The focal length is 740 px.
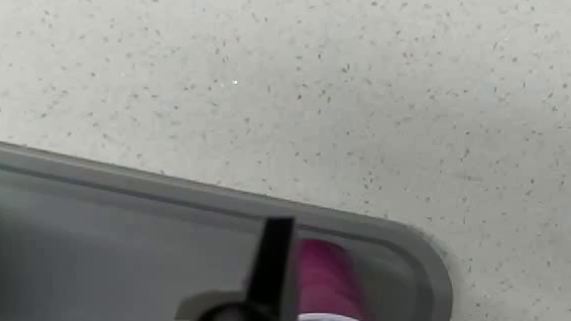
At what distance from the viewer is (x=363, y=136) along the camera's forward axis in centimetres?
42.8

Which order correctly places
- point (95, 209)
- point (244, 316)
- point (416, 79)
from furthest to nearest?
point (95, 209), point (416, 79), point (244, 316)

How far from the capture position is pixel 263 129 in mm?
428

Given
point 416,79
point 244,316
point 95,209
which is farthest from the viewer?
point 95,209

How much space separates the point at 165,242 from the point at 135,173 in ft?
0.160

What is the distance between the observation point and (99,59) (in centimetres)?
41.6

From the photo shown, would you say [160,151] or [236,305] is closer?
[236,305]

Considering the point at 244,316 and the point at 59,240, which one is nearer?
the point at 244,316

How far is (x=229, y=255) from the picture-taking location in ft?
1.484

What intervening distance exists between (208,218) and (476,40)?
188 mm

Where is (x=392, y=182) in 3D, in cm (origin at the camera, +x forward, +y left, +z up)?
(43.7, -6.5, -1.3)

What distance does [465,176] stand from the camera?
435 millimetres

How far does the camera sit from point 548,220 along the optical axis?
0.444 meters

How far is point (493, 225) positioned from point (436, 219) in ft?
0.120

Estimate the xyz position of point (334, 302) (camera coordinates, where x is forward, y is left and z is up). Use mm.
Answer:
(365, -25, -70)

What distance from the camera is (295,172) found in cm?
43.6

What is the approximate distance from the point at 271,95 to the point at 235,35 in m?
0.039

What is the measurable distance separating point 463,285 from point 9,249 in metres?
0.276

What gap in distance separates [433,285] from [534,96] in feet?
0.421

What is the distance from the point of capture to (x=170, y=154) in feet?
1.425

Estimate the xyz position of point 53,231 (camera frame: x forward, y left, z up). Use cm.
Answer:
(44.9, 13.5, -4.2)

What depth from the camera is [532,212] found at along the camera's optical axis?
44.2 cm

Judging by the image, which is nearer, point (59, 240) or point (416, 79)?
point (416, 79)
